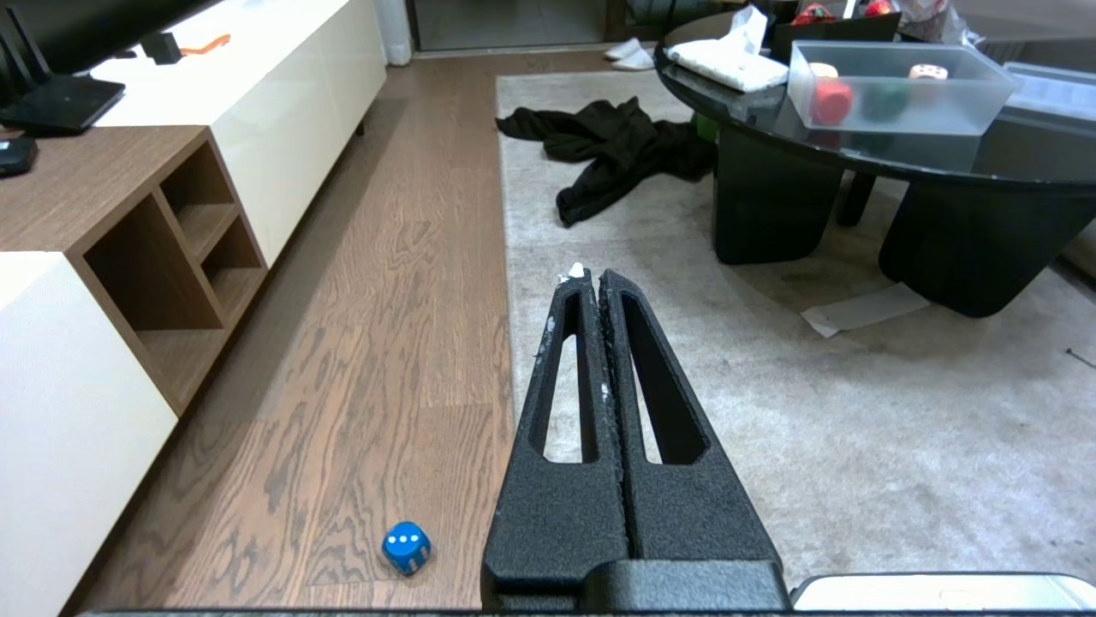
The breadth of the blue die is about 2.7in.
